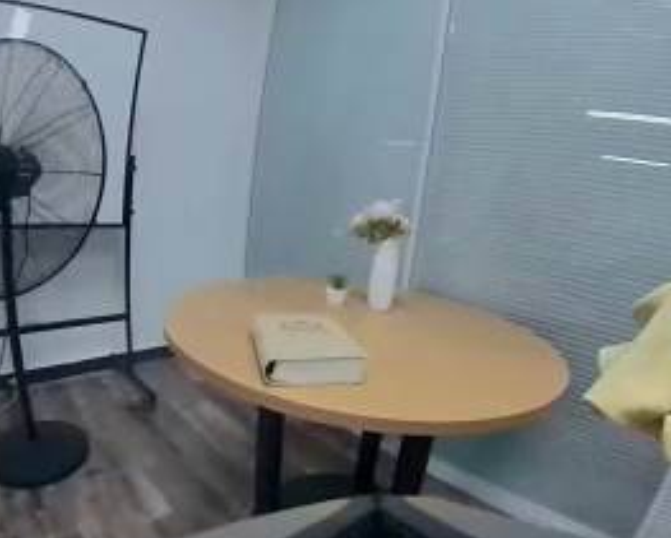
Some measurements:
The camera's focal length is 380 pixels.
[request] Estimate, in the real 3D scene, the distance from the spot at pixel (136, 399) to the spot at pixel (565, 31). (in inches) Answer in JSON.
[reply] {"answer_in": 92.6}
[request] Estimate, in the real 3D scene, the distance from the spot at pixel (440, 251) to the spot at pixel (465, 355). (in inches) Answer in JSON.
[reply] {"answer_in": 27.6}
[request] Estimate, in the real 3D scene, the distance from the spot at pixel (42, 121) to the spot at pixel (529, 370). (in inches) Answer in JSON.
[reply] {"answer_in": 61.2}
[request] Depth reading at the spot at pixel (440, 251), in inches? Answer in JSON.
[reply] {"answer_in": 55.8}
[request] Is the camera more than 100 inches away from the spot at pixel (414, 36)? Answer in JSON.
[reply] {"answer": false}
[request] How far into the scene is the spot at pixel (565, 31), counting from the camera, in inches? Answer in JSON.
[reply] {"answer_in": 42.7}
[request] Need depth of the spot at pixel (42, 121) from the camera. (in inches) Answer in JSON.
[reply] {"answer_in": 42.3}
